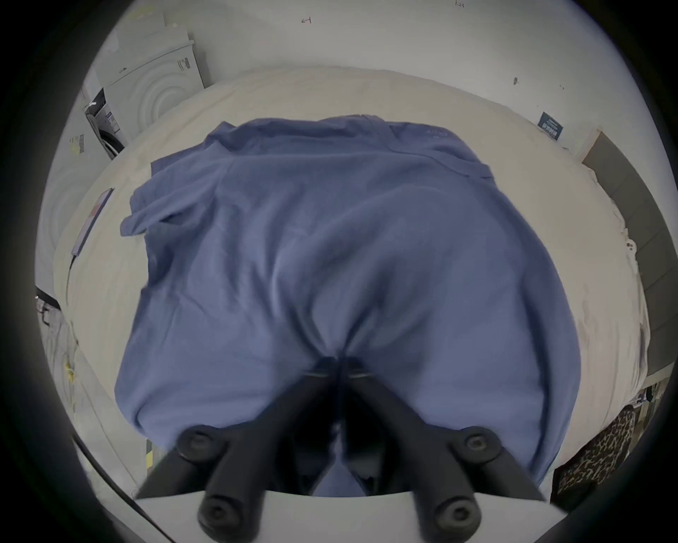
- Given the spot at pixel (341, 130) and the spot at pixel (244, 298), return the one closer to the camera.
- the spot at pixel (244, 298)
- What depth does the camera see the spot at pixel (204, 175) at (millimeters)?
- 165 millimetres
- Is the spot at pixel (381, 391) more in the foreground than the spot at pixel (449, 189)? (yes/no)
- yes
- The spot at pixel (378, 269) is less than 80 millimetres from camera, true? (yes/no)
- no
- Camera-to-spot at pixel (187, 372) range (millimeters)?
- 129 millimetres
